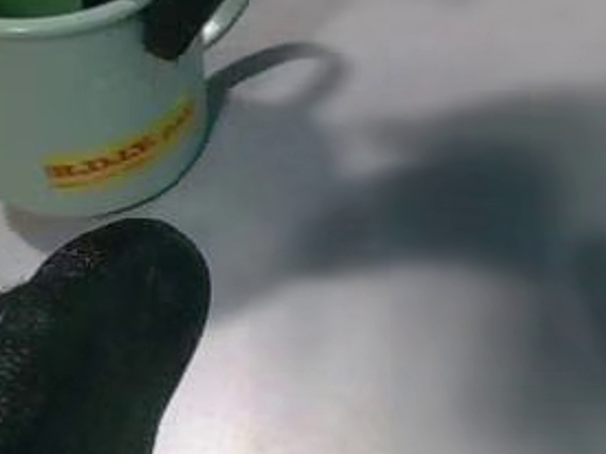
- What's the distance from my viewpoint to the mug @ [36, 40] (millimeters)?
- approx. 213 millimeters
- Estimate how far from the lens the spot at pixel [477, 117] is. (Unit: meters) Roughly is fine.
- approx. 0.28 meters
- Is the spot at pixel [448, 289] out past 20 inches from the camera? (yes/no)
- no
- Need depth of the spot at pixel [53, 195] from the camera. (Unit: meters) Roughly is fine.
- approx. 0.26 meters
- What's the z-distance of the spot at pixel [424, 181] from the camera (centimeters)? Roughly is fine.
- approx. 27 centimeters
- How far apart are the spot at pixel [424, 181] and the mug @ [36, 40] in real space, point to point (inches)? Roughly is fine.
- approx. 5 inches
